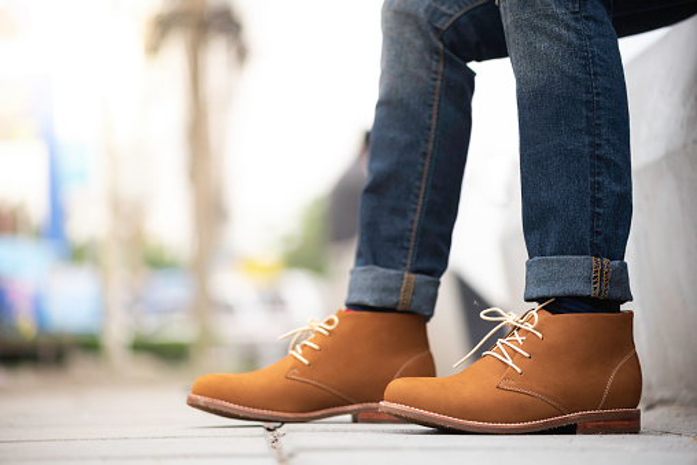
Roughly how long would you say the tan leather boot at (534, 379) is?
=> 0.30 metres.
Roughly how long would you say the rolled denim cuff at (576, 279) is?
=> 0.11 metres.
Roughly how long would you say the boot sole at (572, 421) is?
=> 0.29 metres.
